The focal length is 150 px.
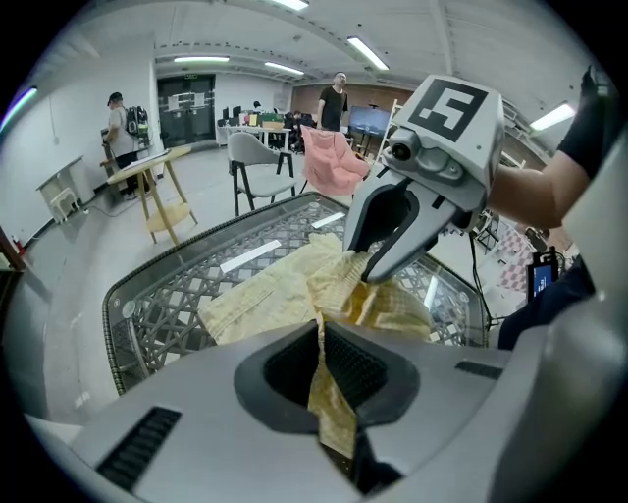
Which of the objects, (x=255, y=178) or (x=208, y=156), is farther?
(x=208, y=156)

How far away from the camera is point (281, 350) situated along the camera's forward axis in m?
0.066

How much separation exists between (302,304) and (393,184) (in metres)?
0.185

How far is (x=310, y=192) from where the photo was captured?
19.15 inches

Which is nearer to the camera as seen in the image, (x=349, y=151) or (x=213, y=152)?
(x=349, y=151)

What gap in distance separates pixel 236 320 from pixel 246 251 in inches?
5.72

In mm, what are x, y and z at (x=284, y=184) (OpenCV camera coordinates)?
(-251, -516, 1081)

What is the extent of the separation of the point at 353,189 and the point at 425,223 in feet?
5.564

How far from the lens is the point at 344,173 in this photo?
61.61 inches

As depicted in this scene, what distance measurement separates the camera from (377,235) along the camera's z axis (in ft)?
0.545

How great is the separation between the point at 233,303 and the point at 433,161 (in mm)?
264

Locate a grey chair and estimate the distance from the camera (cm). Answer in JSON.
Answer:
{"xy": [256, 160], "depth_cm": 105.8}

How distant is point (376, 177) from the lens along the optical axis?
142 millimetres

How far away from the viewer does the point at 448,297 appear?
0.270 meters

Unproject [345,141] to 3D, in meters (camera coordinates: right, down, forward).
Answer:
(0.381, -1.401, 1.641)

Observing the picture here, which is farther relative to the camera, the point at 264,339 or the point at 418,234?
the point at 418,234

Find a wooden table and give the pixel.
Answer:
[152, 182]

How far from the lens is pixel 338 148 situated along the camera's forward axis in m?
1.646

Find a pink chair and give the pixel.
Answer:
(334, 162)

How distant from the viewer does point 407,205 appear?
0.127 m
